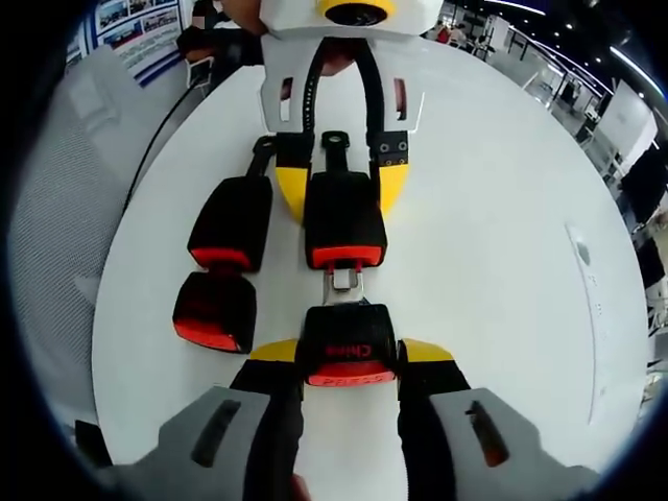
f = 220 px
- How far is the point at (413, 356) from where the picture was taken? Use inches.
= 3.5
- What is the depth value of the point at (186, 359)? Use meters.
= 0.116
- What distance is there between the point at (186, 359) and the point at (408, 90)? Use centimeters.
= 22.7
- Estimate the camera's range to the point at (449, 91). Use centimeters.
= 32.0
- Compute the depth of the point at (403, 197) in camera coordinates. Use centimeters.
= 19.2
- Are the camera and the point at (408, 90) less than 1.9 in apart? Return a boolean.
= False
